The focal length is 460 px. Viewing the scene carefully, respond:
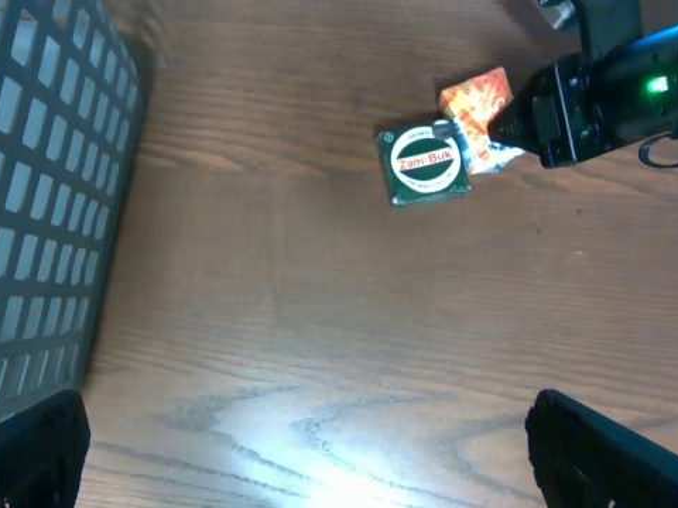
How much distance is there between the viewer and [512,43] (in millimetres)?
421

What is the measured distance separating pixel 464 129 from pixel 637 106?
0.131 metres

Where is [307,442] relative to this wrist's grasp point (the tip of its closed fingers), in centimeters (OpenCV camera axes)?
(-1.8, 12.2, 28.2)

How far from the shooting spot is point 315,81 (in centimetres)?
41.6

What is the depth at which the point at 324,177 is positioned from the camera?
405mm

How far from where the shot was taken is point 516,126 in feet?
1.137

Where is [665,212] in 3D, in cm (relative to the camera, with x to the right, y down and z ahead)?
(27.2, -3.5, 40.2)

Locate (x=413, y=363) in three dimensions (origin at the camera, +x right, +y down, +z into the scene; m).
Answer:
(0.061, 0.091, 0.386)

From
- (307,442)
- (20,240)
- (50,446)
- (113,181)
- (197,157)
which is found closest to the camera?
(50,446)

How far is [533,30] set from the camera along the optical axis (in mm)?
422

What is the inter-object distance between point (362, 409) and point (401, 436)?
0.125 feet

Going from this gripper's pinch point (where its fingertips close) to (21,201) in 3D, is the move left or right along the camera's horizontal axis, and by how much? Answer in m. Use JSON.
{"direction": "left", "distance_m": 0.164}

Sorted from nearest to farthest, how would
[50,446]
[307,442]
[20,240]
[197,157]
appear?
[50,446]
[20,240]
[307,442]
[197,157]

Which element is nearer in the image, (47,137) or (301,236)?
(47,137)

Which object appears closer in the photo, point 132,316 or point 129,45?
point 132,316

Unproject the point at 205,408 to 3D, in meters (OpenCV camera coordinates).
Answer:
(-0.113, 0.131, 0.380)

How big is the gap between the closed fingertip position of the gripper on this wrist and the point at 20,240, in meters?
0.227

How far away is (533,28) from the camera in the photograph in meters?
0.423

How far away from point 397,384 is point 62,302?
26.4 cm

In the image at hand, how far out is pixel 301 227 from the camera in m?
0.399

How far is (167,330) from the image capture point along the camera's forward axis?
0.387 meters

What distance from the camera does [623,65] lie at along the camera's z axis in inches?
10.83

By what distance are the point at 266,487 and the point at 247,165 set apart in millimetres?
274

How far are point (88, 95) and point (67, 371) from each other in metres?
0.206

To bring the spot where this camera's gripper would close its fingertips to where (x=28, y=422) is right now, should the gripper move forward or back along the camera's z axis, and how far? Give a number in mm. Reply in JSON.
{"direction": "back", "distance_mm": 18}

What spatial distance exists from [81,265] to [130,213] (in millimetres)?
89
